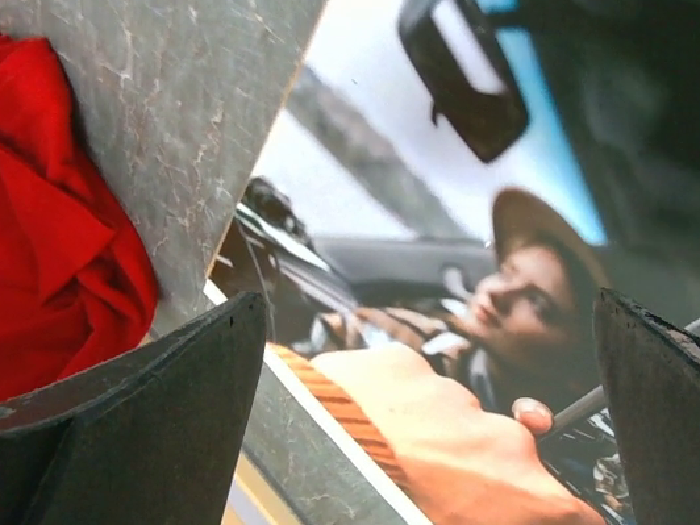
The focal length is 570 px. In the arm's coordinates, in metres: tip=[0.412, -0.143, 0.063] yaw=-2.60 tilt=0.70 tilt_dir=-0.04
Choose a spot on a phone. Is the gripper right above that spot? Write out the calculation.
Phone: at (578, 448)
Where the gripper would land: (513, 225)
Error right in the picture ~ 0.032 m
Error up in the picture ~ -0.087 m
Picture right, in the arm's axes = (cos(yaw), sin(yaw)) = (cos(-2.60), sin(-2.60)) = (-0.857, -0.516)
Picture up, in the arm's axes = (-sin(yaw), cos(yaw)) = (0.516, -0.857)
Move = error right * picture right + error up * picture up = 0.032 * (-0.857, -0.516) + (-0.087) * (0.516, -0.857) = (-0.072, 0.058) m
Target = tip + move = (0.412, -0.143) + (-0.072, 0.058) = (0.340, -0.085) m
Distance to move = sqrt((-0.072)**2 + 0.058**2) = 0.092 m
Lined up (within 0.02 m)? 0.092 >= 0.02, so no
